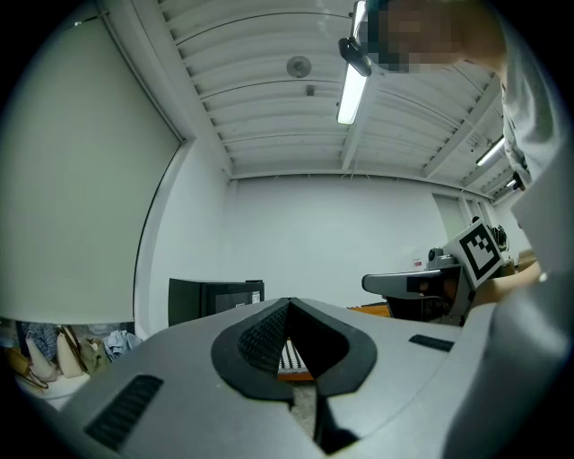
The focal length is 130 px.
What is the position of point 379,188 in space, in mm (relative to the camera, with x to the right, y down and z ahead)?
(1688, -764, 2134)

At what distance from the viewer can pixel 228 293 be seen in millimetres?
523

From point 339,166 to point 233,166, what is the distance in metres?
1.849

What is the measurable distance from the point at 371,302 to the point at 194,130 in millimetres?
3174

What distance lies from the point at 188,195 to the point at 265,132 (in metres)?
1.320

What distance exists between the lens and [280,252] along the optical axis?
1882 mm

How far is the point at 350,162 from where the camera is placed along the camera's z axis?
6.773ft

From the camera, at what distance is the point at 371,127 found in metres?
1.469

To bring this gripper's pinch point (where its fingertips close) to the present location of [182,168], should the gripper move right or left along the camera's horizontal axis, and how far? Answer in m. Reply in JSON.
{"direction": "left", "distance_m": 1.105}

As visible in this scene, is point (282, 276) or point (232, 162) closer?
point (282, 276)

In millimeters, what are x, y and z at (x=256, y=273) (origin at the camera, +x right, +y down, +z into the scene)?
(-434, 604, 1797)

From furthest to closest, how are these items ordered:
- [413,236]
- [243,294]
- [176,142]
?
[413,236]
[176,142]
[243,294]

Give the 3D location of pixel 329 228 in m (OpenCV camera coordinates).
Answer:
(0.628, -0.034, 1.957)

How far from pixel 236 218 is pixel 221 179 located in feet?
2.240

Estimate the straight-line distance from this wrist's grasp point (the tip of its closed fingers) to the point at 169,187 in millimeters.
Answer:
1531

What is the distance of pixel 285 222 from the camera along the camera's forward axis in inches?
79.34

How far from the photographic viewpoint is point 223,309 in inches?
18.72

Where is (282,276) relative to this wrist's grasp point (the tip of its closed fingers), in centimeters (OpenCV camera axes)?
(-6.8, 57.3, 166.2)

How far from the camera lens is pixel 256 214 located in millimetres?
2078

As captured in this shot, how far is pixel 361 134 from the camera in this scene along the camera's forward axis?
1.606 meters

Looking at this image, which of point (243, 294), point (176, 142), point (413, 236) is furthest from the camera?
point (413, 236)

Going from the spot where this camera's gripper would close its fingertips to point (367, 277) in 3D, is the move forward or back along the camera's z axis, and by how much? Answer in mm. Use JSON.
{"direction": "forward", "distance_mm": 67}

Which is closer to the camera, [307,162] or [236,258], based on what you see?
[236,258]

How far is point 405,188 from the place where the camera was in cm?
211.5

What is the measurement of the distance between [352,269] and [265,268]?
121.6 cm

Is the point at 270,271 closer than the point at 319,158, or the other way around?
the point at 270,271

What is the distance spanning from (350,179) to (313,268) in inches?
66.05
